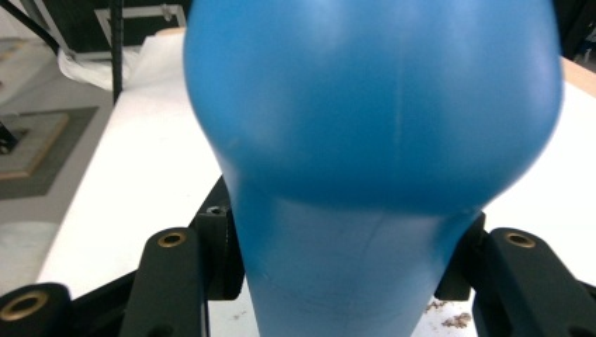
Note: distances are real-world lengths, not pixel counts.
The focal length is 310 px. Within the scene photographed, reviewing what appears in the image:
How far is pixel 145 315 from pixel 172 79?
372 mm

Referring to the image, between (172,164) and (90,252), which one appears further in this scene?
(172,164)

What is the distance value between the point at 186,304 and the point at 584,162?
12.77 inches

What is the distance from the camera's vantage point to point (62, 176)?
118.4 centimetres

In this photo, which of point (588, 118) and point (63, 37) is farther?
point (63, 37)

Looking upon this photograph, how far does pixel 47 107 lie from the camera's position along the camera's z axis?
1.549 meters

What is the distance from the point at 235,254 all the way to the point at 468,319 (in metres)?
0.151

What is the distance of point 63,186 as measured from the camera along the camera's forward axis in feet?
3.750

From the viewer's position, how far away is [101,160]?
0.869 ft

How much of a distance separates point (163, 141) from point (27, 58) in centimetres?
248.7

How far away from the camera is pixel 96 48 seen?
1705 millimetres

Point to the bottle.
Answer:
(366, 141)

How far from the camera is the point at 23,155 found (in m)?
1.244

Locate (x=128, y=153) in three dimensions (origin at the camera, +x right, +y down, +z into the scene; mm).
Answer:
(-150, -13, 271)

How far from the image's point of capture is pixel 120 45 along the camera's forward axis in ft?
1.080

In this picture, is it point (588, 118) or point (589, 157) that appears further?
point (588, 118)

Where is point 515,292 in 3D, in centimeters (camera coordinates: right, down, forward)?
(3.8, 2.2, 5.4)

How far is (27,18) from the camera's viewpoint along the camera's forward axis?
165.8 cm
